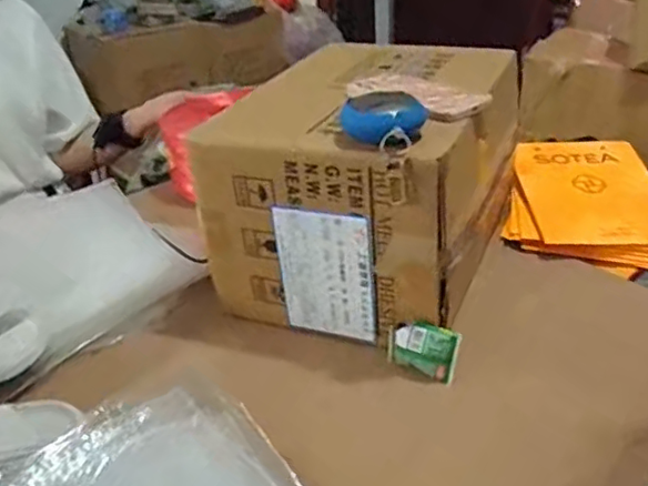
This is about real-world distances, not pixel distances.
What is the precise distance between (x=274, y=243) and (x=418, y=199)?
0.183 metres

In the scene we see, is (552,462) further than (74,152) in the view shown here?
No

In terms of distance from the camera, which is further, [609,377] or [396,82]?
[396,82]

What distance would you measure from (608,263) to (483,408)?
32.6 centimetres

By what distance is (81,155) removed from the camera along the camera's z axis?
4.231 feet

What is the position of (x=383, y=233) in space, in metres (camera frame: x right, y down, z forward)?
(0.060, -0.010, 0.658)

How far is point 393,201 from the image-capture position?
24.67 inches

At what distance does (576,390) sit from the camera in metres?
0.658

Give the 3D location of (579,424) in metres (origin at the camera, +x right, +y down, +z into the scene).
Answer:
(0.248, 0.176, 0.622)

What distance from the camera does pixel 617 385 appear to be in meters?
0.655

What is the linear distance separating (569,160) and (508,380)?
0.454 metres

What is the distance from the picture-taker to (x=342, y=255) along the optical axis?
69.1cm

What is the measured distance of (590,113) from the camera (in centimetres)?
175.1

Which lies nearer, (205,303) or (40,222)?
(205,303)

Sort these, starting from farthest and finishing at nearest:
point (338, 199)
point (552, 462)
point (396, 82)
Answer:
point (396, 82) → point (338, 199) → point (552, 462)

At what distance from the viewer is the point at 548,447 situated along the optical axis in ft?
1.979

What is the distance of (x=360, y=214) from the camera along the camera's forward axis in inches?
25.95

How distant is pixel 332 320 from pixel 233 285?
4.85 inches

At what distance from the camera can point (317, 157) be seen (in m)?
0.641

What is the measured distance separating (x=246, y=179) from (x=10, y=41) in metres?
0.730

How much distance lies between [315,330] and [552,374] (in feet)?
0.876

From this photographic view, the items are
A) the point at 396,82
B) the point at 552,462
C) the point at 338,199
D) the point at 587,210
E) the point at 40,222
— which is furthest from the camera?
the point at 40,222

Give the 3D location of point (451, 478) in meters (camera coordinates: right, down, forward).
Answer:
(0.115, 0.214, 0.591)
